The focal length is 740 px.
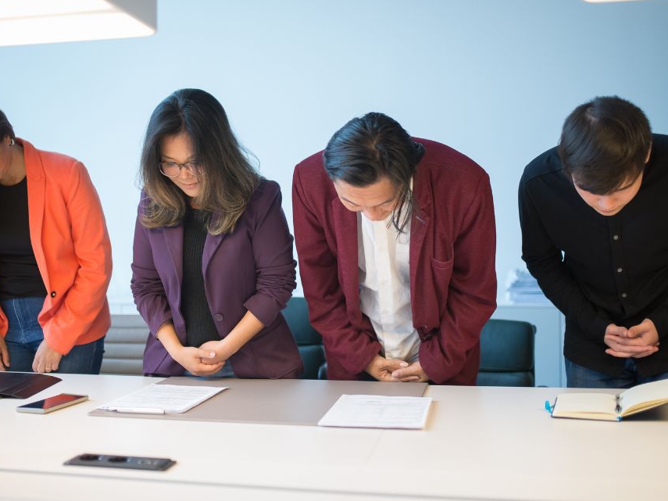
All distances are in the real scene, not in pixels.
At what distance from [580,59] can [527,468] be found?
11.1 ft

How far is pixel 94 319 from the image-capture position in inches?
92.3

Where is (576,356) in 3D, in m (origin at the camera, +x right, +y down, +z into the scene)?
(0.70, 0.30, 2.15)

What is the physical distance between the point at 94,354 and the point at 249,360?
626 millimetres

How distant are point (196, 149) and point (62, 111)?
3.38 metres

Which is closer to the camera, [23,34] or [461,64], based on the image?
[23,34]

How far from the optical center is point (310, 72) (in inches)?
179

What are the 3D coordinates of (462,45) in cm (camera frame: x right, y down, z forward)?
(75, -119, 431)

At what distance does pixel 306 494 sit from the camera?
4.12 ft

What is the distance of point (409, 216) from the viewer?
1924 millimetres

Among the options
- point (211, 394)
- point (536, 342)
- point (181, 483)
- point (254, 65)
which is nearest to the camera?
point (181, 483)

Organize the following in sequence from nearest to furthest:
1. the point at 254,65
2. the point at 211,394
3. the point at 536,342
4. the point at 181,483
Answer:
the point at 181,483, the point at 211,394, the point at 536,342, the point at 254,65

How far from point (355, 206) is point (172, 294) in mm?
653

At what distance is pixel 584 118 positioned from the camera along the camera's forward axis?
5.94ft

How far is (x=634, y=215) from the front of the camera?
2004 millimetres

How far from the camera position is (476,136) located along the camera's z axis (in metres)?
4.33

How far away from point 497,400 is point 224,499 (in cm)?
82

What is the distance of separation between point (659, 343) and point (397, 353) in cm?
71

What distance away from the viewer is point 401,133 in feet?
5.77

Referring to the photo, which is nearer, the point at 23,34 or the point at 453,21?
the point at 23,34

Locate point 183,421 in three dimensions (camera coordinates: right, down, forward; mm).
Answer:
(-345, 393, 1688)

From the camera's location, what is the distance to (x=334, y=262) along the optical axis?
2.12m

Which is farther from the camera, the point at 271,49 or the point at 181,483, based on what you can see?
the point at 271,49
